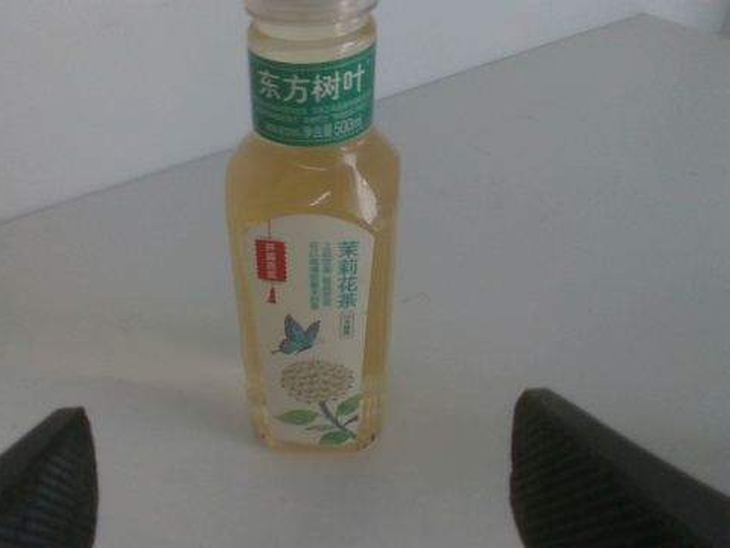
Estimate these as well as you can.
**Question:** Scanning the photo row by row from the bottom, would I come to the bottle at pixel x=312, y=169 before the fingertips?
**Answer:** No.

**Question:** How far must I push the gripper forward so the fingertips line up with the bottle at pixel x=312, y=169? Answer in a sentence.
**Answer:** In the pointing direction, the distance still to close between the jaws and the bottle at pixel x=312, y=169 is 113 millimeters.

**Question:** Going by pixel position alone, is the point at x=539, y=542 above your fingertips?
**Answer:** No.

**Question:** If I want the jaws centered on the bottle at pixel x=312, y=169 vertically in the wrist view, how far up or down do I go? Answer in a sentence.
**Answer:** To line the gripper up with the bottle at pixel x=312, y=169 in its own frame, it must move 25 millimeters up.

